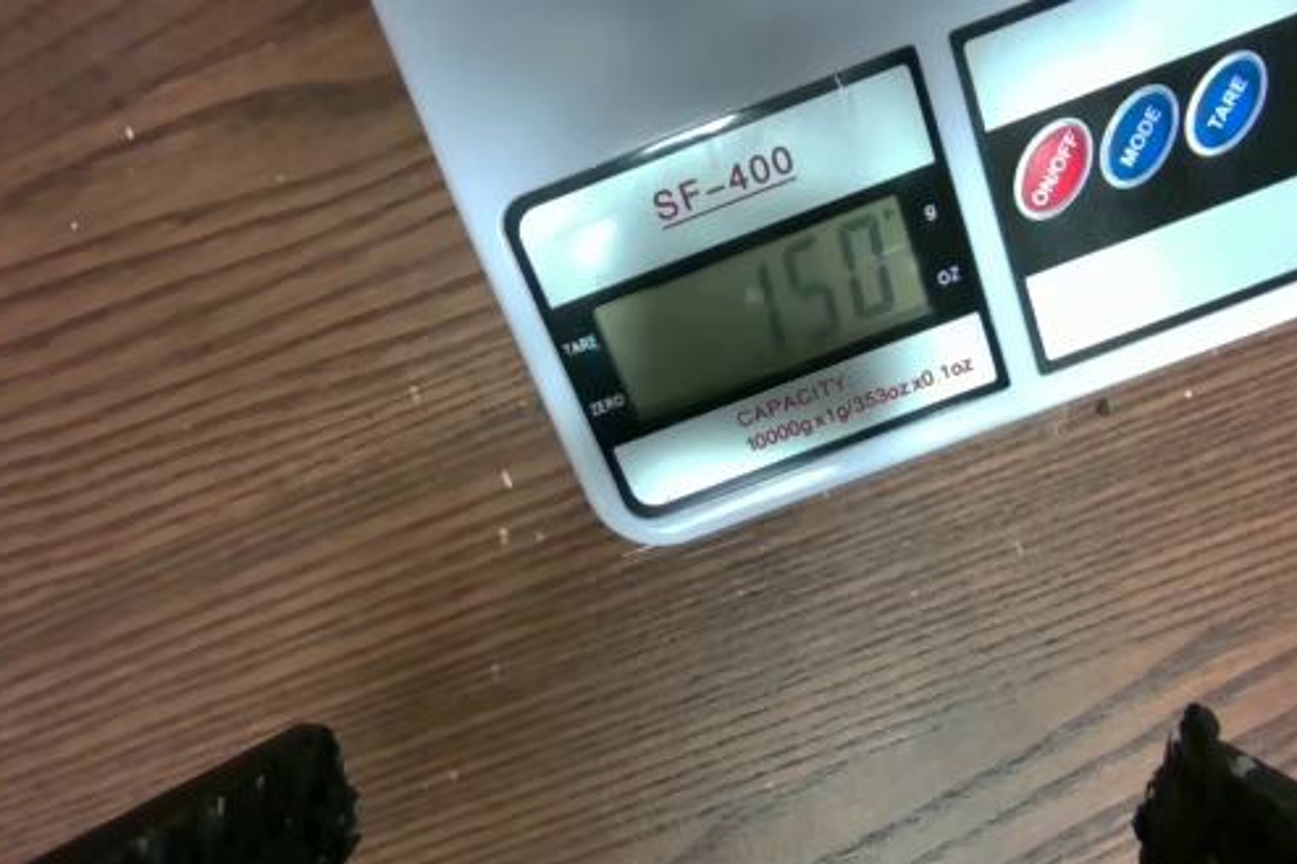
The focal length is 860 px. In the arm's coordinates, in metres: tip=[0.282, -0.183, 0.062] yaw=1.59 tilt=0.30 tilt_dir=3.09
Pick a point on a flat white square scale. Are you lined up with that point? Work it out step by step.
Flat white square scale: pixel (710, 77)
Spot straight below the gripper: (755, 594)
Gap right in the picture ~ -0.007 m
Gap up in the picture ~ 0.088 m
Picture right, in the arm's axes = (cos(yaw), sin(yaw)) = (cos(1.59), sin(1.59)) = (-0.019, 1.000)
Picture up, in the arm's axes = (-sin(yaw), cos(yaw)) = (-1.000, -0.019)
Move = gap right * picture right + gap up * picture up = -0.007 * (-0.019, 1.000) + 0.088 * (-1.000, -0.019) = (-0.088, -0.009) m
New position = tip + move = (0.282, -0.183) + (-0.088, -0.009) = (0.194, -0.192) m
Length of the move = sqrt((-0.088)**2 + (-0.009)**2) = 0.088 m
Lined up (within 0.02 m)? 0.088 >= 0.02, so no
